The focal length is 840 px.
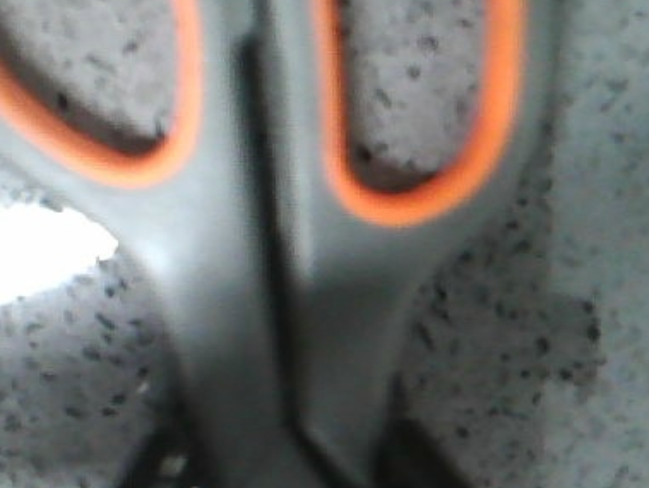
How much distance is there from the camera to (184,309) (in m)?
0.105

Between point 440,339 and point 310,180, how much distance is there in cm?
3.2

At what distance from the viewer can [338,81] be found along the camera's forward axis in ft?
0.338

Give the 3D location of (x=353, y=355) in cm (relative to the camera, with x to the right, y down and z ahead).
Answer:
(0.4, 1.4, 10.9)

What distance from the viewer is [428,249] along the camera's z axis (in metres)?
0.106

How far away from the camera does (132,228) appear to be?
102mm

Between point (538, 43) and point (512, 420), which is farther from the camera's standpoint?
point (512, 420)

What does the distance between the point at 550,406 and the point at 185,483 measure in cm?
5.4

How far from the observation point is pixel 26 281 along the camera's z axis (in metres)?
0.111

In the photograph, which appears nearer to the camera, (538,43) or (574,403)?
(538,43)

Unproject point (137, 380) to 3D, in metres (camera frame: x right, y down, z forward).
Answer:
(-0.026, 0.019, 0.116)

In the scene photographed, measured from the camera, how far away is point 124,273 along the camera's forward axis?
0.112 metres

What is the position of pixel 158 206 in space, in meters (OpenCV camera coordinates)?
(-0.020, -0.005, 0.102)

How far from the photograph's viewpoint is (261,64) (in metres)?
0.102

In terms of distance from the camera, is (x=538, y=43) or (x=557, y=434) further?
(x=557, y=434)

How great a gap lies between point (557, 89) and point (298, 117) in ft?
0.119

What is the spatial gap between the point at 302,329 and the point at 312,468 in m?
0.018

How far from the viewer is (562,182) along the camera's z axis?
0.383 feet

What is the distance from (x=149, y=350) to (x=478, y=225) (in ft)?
0.156

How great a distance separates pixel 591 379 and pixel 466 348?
0.019m

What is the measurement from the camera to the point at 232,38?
0.099 metres
